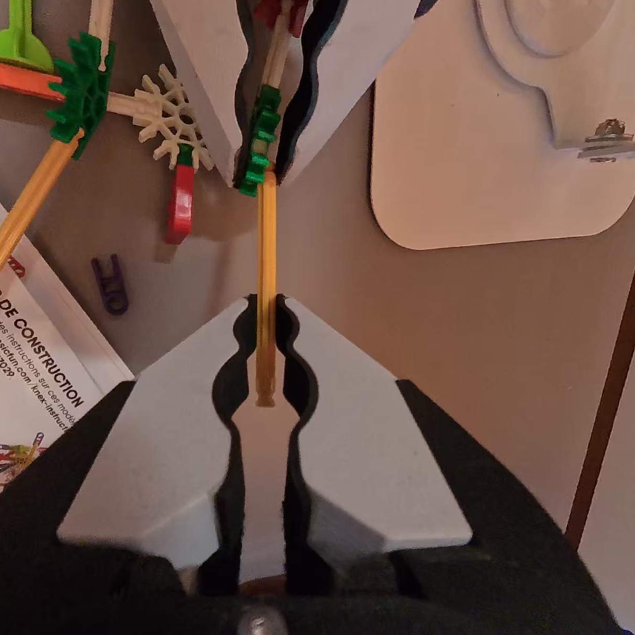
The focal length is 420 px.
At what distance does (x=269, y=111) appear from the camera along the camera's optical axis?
13.8 cm

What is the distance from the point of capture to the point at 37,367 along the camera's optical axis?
142mm

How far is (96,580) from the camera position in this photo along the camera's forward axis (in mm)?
53

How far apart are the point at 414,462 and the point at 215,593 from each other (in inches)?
7.99

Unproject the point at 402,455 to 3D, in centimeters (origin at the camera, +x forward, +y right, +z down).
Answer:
(7.8, 1.5, 2.5)

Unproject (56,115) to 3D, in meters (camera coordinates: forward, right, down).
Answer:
(0.120, -0.078, -0.059)

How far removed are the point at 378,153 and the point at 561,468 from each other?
0.861 feet

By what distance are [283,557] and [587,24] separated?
30.5cm

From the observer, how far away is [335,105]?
127mm

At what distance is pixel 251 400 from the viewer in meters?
0.20

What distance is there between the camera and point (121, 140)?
0.511ft

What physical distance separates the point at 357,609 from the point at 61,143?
14.5cm

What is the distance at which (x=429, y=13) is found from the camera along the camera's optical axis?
0.19 meters

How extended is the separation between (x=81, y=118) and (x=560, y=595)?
0.527 ft

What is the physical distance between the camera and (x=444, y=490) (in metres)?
0.07

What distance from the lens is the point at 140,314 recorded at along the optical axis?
0.570 ft

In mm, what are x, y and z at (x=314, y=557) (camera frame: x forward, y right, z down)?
(229, -3, 133)
